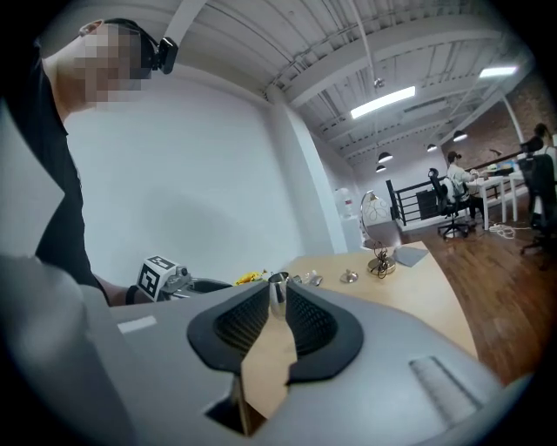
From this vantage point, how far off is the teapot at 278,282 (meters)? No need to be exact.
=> About 0.49 m from the camera.
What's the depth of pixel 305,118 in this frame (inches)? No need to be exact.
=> 92 in, roughly.
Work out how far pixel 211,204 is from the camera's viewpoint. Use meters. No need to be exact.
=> Roughly 0.75 m.
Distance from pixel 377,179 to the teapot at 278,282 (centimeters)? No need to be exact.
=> My estimate is 619 cm.
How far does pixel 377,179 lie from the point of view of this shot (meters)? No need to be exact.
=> 4.67 m.
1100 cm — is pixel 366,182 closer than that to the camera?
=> yes
